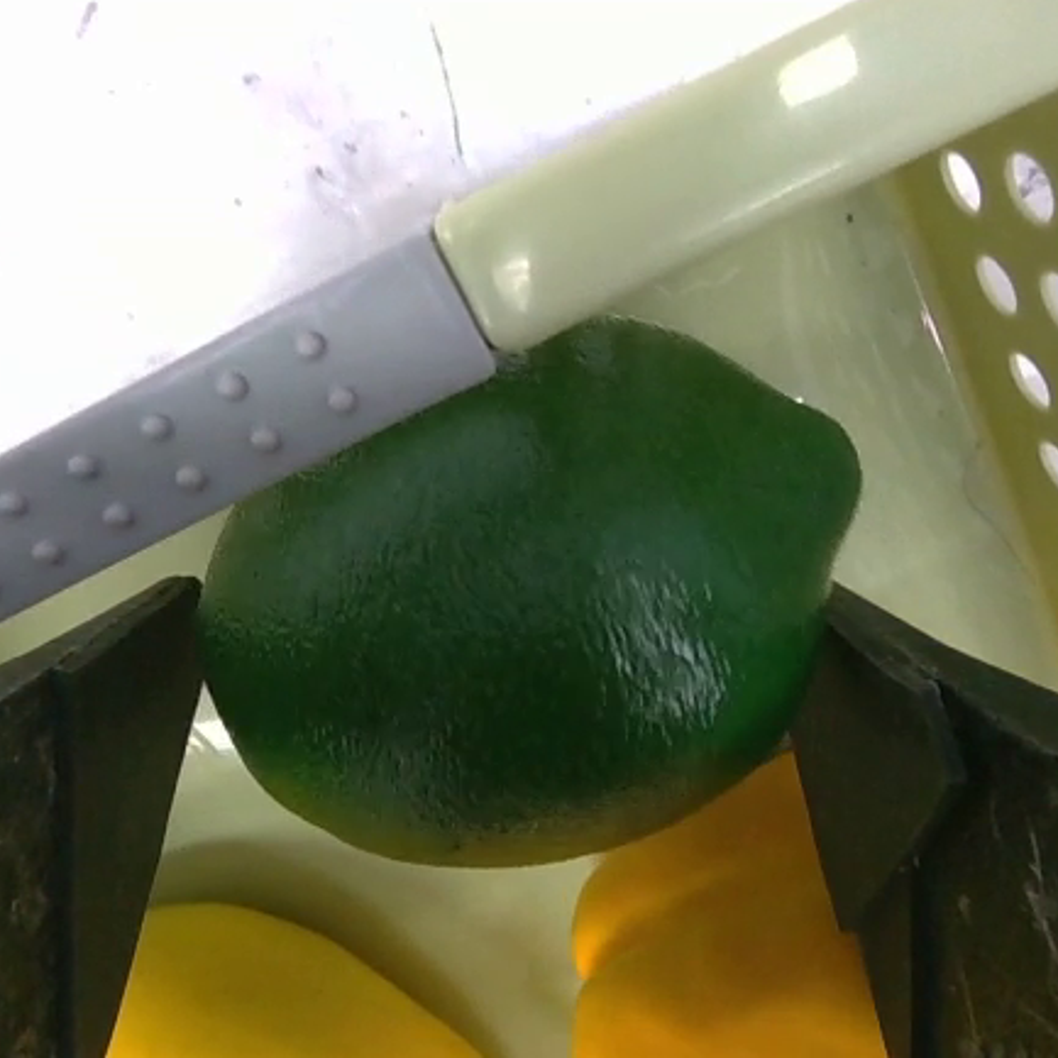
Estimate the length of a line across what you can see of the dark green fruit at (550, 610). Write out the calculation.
Actual size ≈ 8.1 cm
Opposite edges: (253, 773), (853, 445)
Size in the image = √((853 - 253)² + (773 - 445)²) = 684 px
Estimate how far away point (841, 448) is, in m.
0.115
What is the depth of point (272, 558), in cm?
10.8
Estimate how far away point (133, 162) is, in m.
0.141
